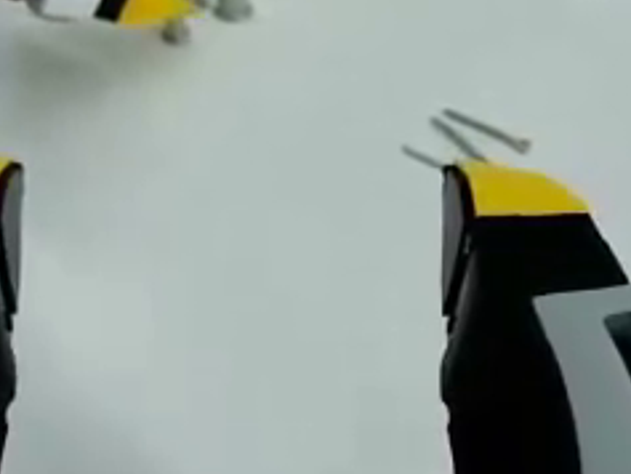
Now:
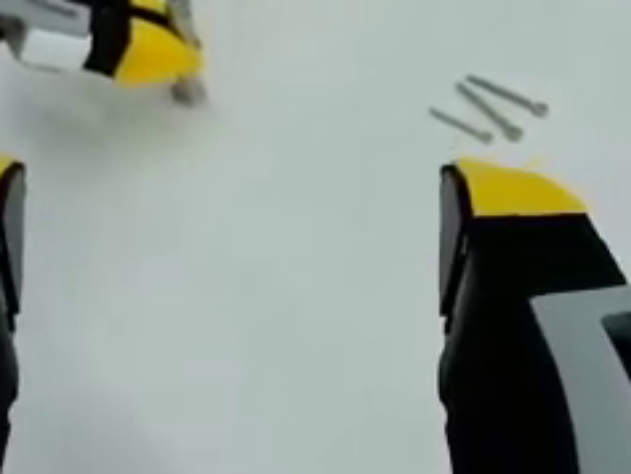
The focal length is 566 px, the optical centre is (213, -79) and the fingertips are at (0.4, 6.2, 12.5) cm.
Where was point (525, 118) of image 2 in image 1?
[504, 152]
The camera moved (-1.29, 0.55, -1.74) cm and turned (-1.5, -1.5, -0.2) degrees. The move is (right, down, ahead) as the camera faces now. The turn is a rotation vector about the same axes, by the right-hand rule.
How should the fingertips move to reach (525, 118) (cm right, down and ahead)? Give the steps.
In image 1: (504, 152)
Lens distortion: too large to triangulate
Depth ≈ 25.3 cm
Right of the camera ≈ 16.5 cm
Down from the camera ≈ 10.4 cm
Offset = (right, down, depth) − fingertips = (16.5, 10.4, 25.3) − (0.4, 6.2, 12.5) = (16.1, 4.2, 12.8) cm
If I closed now, would that point be between the fingertips? no
